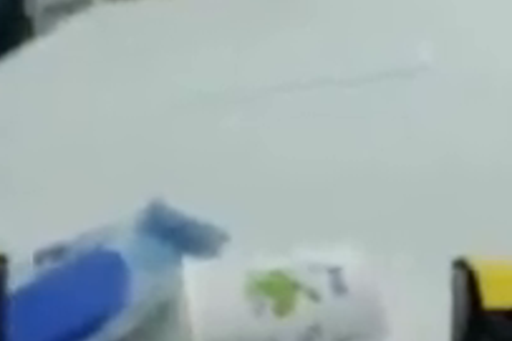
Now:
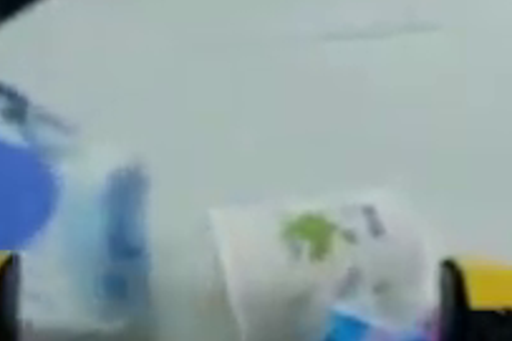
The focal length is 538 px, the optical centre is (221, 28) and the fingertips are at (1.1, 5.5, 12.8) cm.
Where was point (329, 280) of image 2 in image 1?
[293, 335]
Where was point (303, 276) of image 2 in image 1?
[269, 332]
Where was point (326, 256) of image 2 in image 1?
[289, 313]
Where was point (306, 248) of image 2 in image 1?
[270, 305]
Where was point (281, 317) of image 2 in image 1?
out of view
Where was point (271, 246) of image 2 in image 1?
[237, 303]
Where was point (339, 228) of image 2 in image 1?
[303, 287]
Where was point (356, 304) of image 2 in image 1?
out of view
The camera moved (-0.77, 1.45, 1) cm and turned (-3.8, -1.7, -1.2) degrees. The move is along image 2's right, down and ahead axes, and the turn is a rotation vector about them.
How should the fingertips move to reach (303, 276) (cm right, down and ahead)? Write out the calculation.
Match in image 1: (269, 332)
Lens distortion: large, but it has little effect on this depth
With the camera's turn undone = (269, 332) rotated by (3.8, 1.7, 1.2) degrees = (277, 288)
Shift in x = 277 - 303 = -26 px
Pixels from centre = 277 - 221 = 56 px
Depth = (focal length * move right - pixels from centre * move ahead) / shift = (538 * (-0.77) - 56 * 1) / (-26) = (-414.26 - 56) / (-26) = -470.26 / (-26) = 18.1 cm
Right of the camera: about 3.0 cm
Down from the camera: about 9.1 cm
Offset = (right, down, depth) - fingertips = (3.0, 9.1, 18.1) - (1.1, 5.5, 12.8) = (1.9, 3.6, 5.3) cm
Between the fingers? no
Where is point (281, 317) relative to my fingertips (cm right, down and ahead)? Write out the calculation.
Match in image 1: out of view, so can't triangulate
Depth by eye: about 18.1 cm
Right of the camera: about 2.2 cm
Down from the camera: about 10.9 cm
Offset = (right, down, depth) - fingertips = (2.2, 10.9, 18.1) - (1.1, 5.5, 12.8) = (1.1, 5.4, 5.3) cm
Between the fingers? no
